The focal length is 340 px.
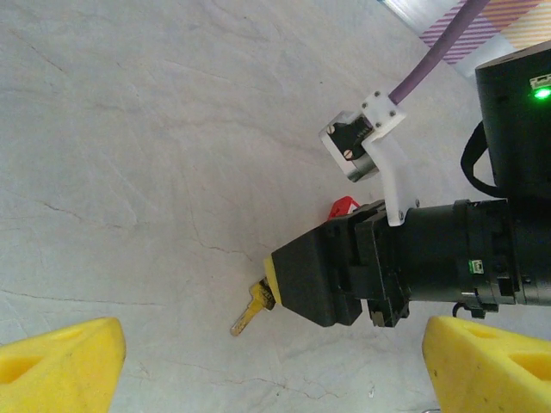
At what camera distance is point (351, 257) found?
18.9 cm

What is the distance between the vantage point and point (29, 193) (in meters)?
0.203

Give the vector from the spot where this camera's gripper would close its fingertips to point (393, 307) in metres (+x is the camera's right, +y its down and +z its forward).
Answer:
(0.065, 0.019, 0.089)

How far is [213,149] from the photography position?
28.1 centimetres

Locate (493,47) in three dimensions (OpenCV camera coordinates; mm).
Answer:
(371, -266, 556)

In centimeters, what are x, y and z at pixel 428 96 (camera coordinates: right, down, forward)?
(23.7, -16.7, 50.5)

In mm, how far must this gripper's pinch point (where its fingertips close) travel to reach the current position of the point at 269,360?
174

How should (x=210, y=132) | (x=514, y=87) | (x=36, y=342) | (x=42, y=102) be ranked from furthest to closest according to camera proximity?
(x=210, y=132) → (x=42, y=102) → (x=514, y=87) → (x=36, y=342)

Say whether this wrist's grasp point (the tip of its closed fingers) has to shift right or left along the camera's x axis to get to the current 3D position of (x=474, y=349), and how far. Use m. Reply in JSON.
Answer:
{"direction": "right", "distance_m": 0.043}

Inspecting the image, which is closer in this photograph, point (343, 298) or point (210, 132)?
point (343, 298)

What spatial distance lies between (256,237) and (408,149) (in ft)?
0.863

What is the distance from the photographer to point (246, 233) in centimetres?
27.2

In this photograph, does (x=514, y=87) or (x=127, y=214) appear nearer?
(x=514, y=87)

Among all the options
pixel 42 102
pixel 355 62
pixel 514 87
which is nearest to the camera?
pixel 514 87

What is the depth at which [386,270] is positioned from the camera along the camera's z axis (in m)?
0.180

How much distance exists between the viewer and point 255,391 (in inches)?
9.29

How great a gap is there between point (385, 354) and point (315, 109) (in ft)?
0.827

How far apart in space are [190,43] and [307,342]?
0.913 feet

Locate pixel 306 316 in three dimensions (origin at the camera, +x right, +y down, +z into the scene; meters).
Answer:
(0.022, 0.067, 0.210)

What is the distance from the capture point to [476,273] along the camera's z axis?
167 millimetres

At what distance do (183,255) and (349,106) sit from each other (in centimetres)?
26.8

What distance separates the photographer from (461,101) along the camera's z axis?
56.2 centimetres

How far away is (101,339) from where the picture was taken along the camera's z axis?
8.2 cm

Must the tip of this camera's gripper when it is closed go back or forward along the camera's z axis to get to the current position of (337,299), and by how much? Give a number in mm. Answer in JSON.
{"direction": "forward", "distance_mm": 107}

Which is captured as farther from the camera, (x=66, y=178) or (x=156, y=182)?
(x=156, y=182)

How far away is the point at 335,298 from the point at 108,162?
176 mm

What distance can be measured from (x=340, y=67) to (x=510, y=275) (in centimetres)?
32.6
